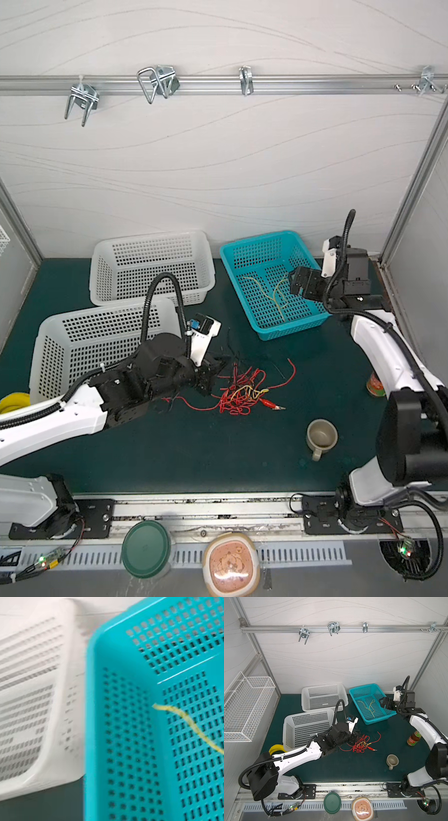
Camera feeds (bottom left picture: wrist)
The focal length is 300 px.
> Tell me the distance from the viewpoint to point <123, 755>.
0.330 m.
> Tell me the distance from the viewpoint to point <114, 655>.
0.402 m.
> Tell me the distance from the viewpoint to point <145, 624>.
0.379 m.
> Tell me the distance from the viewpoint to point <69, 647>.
0.414 m.
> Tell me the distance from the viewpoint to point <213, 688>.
0.374 m.
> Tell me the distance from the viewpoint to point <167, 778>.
0.358 m.
